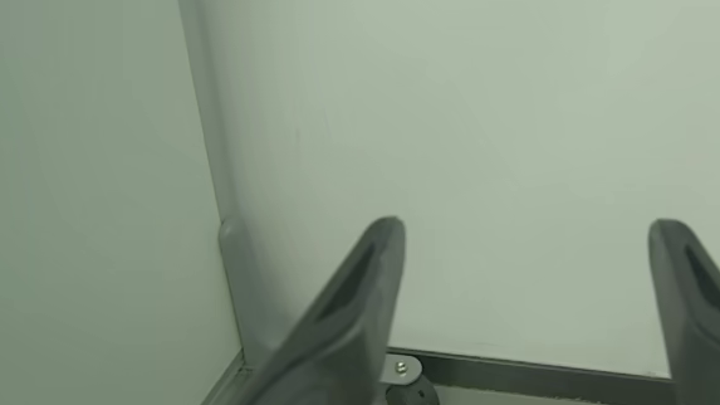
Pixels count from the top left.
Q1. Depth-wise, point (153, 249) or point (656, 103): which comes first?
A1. Looking at point (153, 249) and point (656, 103), what sits nearer the lens is point (656, 103).

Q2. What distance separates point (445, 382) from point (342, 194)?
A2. The straight-line distance between point (445, 382) and point (342, 194) is 0.277 m.

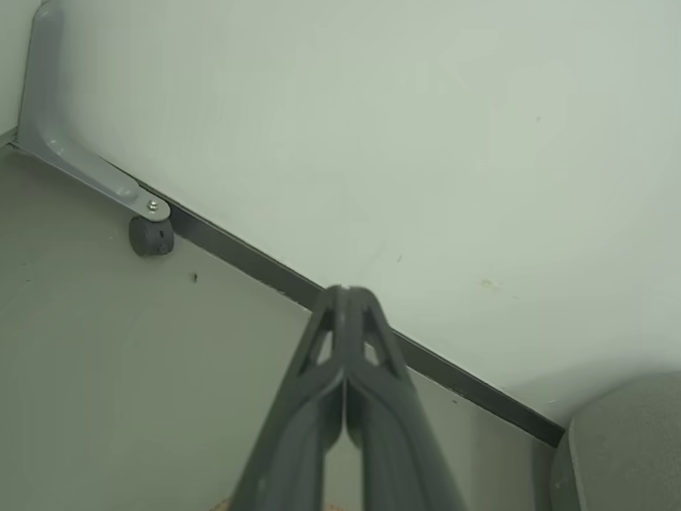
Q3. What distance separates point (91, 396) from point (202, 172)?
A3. The straight-line distance between point (91, 396) and point (202, 172) is 0.317 m.

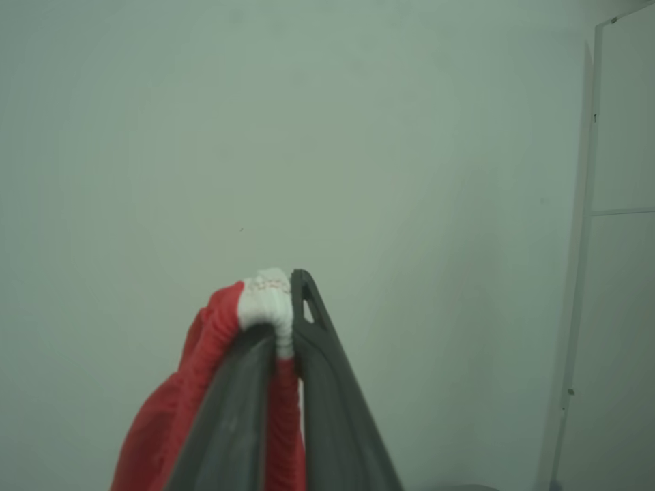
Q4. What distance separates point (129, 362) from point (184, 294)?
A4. The straight-line distance between point (129, 362) and point (184, 294) is 0.130 m.

